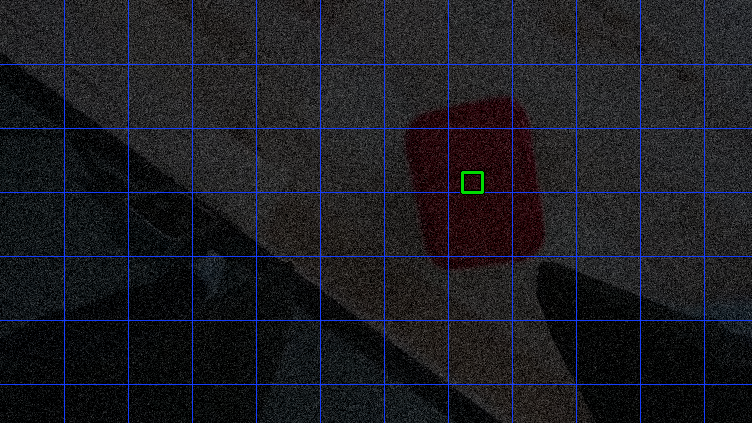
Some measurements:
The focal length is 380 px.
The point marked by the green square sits 6 centimetres from the gripper's fingertips.
